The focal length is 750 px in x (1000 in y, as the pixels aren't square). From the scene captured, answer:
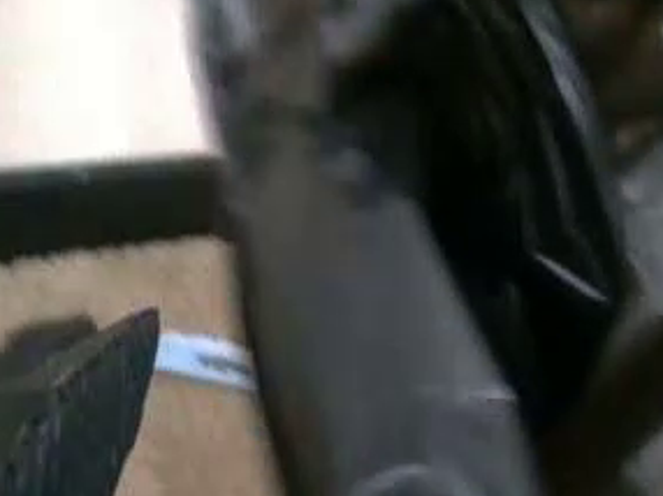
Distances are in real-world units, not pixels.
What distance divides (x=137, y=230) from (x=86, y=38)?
0.103 m

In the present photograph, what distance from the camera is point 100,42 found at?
43.6 cm

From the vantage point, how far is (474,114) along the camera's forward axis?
0.196 meters

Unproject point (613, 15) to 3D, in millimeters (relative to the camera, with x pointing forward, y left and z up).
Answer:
(206, -78, 48)

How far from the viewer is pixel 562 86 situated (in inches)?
7.40

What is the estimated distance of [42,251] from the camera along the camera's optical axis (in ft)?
1.563

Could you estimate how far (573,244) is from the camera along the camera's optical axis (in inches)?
7.43

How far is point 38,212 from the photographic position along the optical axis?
467 millimetres

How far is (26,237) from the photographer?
1.539 feet

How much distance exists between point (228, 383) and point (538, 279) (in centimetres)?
30.0

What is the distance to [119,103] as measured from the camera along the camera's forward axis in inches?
18.02

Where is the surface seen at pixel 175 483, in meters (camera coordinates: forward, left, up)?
(0.420, 0.087, -0.099)

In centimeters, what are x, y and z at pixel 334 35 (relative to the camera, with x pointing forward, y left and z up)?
(19.3, -0.1, 3.9)

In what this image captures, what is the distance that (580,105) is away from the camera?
188 millimetres
